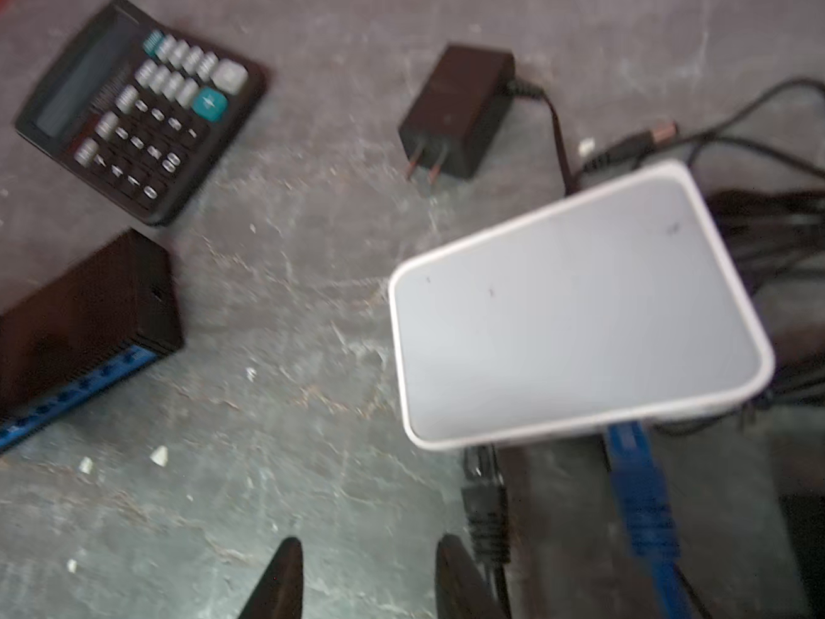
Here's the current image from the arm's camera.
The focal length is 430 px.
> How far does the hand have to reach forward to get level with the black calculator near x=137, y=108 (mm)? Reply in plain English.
The along-axis distance from the fingertips to the black calculator near x=137, y=108 works out to 250 mm.
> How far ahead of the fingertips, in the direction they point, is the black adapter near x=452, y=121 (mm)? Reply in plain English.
Along where the gripper points, the separation between its tips and the black adapter near x=452, y=121 is 141 mm.
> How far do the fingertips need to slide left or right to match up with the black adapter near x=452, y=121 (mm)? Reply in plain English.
Seen from the wrist camera, the black adapter near x=452, y=121 is offset from the fingertips by 42 mm to the right.
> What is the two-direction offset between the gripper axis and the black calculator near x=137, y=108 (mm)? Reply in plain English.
In the gripper frame, pointing the fingers straight at the black calculator near x=137, y=108 calls for a shift of 146 mm to the left and 78 mm up.
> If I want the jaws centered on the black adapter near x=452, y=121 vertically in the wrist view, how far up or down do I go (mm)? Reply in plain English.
Viewed through the wrist-mounted camera, the black adapter near x=452, y=121 is displaced vertically from the gripper's boresight by 76 mm up.
